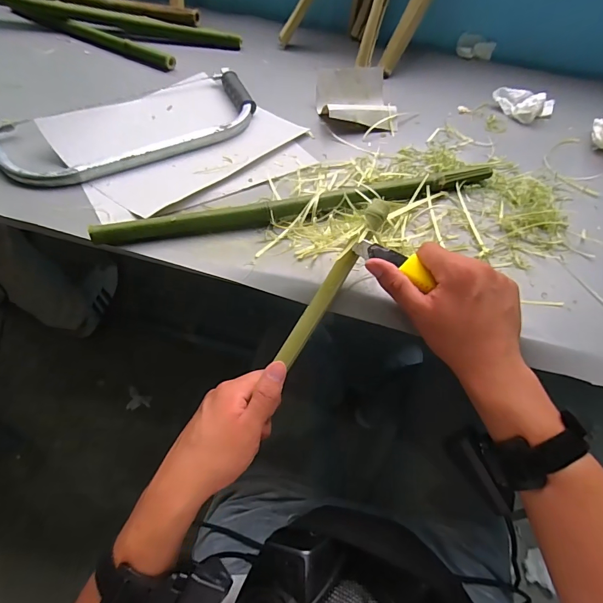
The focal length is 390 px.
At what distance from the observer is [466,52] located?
28.15 inches

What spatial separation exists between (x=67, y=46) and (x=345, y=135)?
20.19 inches

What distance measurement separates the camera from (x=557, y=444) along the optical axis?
0.949ft

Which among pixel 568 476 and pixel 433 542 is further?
pixel 433 542

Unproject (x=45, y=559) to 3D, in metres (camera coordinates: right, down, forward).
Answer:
(-0.608, 0.613, 0.934)

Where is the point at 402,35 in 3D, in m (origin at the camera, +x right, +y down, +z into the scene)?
(0.174, -0.457, 0.675)

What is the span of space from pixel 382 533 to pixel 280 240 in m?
0.355

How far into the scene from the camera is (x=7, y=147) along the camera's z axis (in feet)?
1.629

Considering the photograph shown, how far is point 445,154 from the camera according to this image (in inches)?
21.62

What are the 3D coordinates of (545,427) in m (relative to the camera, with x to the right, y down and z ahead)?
(0.183, 0.095, 0.295)

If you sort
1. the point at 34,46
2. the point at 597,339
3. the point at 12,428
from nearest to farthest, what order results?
the point at 597,339 → the point at 34,46 → the point at 12,428

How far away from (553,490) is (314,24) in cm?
86.1

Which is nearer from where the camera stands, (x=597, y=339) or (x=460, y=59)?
(x=597, y=339)

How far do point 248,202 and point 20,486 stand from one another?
974mm

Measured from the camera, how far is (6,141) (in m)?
0.503

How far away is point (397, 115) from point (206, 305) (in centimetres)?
73.5

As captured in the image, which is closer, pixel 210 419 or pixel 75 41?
pixel 210 419

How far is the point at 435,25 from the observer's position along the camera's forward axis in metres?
0.711

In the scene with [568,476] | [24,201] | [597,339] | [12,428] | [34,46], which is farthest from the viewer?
[12,428]

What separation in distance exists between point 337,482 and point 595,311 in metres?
0.820

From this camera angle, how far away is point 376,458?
103.7 cm

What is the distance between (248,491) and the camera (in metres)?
0.506

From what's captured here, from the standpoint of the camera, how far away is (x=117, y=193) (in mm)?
465
